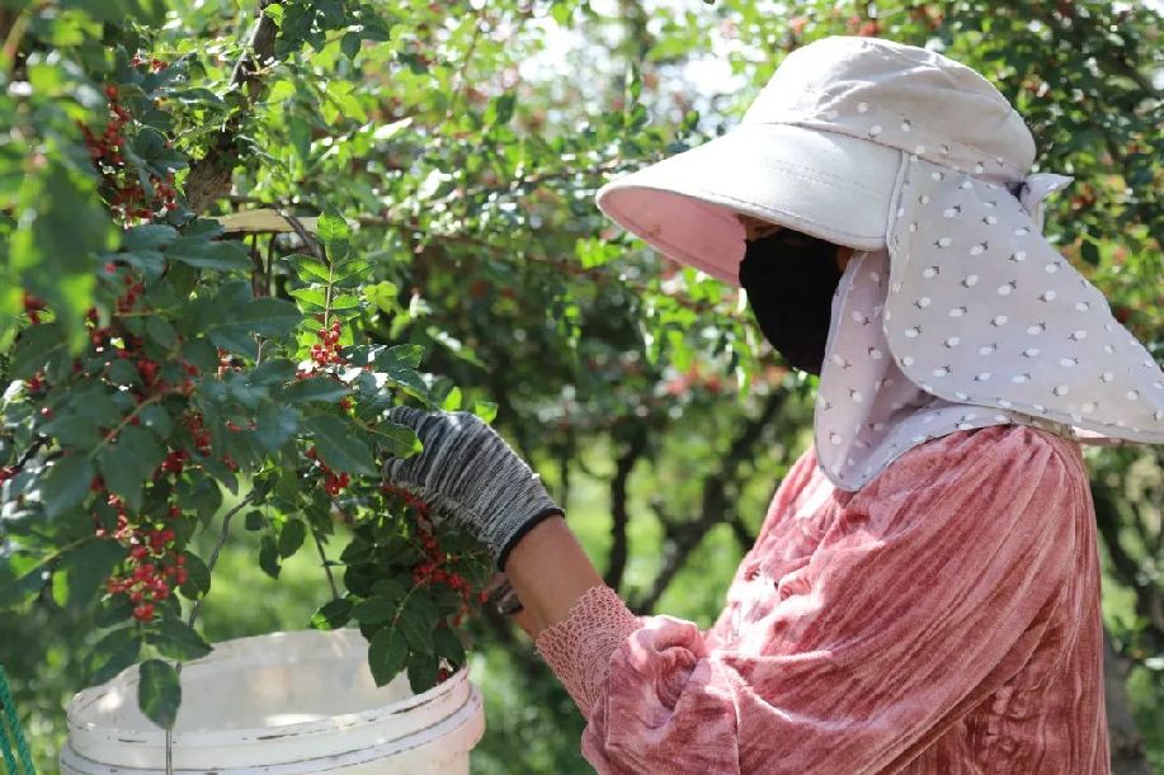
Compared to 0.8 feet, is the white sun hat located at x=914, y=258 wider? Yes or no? yes
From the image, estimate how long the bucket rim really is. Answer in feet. 1.0 feet
